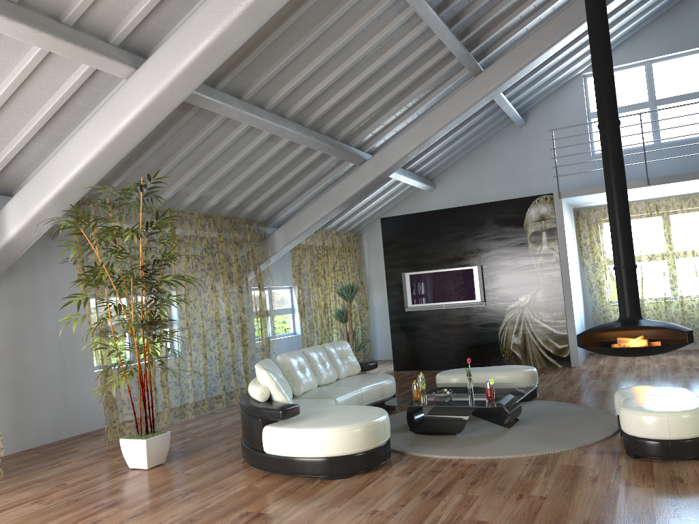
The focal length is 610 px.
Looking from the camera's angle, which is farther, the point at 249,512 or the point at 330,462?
the point at 330,462

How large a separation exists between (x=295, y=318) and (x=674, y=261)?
360 inches

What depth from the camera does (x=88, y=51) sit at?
4.41m

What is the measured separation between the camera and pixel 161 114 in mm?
4948

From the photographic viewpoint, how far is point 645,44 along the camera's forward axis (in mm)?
10090

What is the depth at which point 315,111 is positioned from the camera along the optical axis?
7.32 meters

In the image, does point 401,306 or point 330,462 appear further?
point 401,306

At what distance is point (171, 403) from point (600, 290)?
1359 centimetres

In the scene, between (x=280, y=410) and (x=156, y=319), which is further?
(x=156, y=319)

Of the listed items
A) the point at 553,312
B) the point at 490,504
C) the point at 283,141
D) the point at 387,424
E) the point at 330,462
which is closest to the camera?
the point at 490,504

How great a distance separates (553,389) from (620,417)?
9.62 feet

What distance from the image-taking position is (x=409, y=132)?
842 centimetres

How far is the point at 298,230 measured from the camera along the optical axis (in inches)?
362

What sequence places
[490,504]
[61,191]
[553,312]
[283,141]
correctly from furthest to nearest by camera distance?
[553,312] → [283,141] → [61,191] → [490,504]

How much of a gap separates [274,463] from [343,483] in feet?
1.95

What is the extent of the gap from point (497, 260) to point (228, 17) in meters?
6.23

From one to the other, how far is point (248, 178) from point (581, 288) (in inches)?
237

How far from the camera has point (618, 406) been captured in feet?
15.8

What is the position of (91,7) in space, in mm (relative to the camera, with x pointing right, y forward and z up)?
(-1884, 4414, 1854)

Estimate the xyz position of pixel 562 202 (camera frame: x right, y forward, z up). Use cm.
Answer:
(321, 911, 90)

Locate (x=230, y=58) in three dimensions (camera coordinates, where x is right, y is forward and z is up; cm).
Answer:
(-112, 568, 191)

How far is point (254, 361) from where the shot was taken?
12.8 m

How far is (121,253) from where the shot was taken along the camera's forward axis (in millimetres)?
5098
